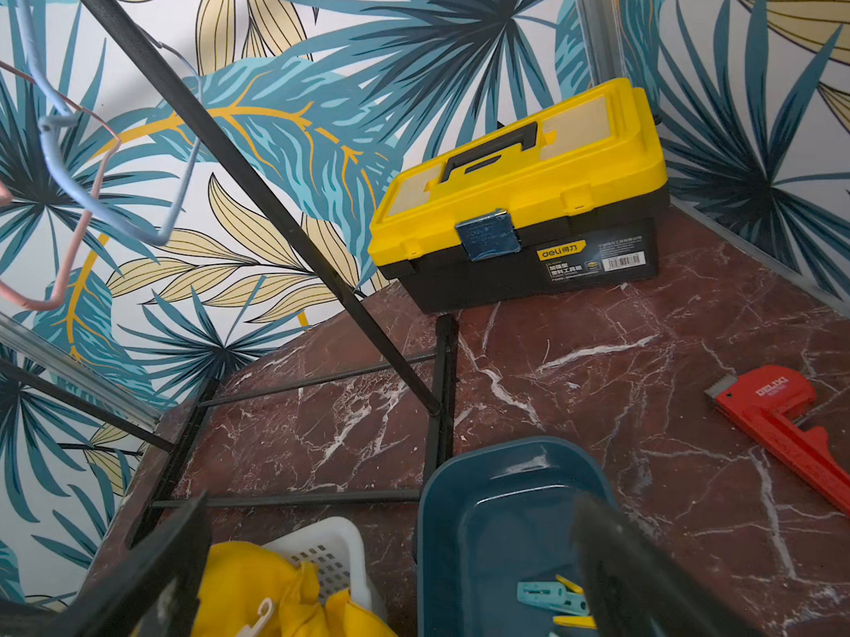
**Does the TCP fall short of the yellow toolbox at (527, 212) after 0.2 meters along its heading? True or false?**
true

**Gripper needs to go left or right to reach the yellow toolbox?**
right

